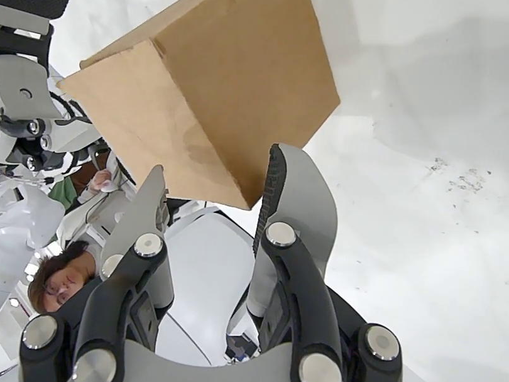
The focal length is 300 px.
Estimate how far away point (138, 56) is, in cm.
9.8
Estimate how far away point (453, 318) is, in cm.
21.4
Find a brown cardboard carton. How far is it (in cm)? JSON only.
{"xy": [227, 75], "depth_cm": 10.9}
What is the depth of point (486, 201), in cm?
13.2
